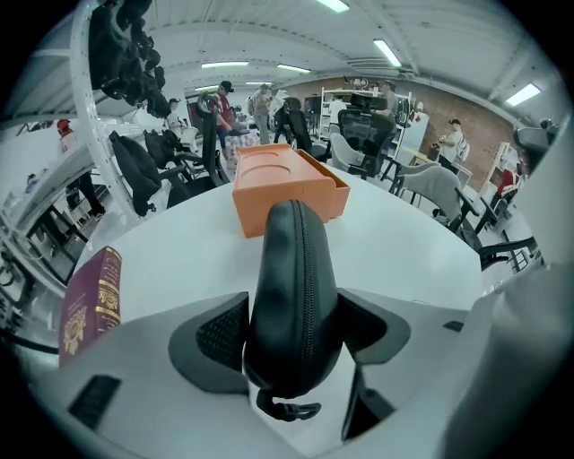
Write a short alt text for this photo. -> A gripper holds a black zippered case above a white table in a busy workshop full of office chairs.
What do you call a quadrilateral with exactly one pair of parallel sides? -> It is called a trapezoid, or a trapezium in British English.
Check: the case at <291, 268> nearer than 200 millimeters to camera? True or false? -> true
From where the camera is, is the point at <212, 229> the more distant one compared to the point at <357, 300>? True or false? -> true
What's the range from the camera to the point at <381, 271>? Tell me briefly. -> Along the camera's viewing axis, the point at <381, 271> is 165 millimeters out.
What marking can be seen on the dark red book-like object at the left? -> It has gold-coloured lettering and decoration on its dark red surface.
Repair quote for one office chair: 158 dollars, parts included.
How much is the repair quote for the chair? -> 158 dollars
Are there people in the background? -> Yes, several people.
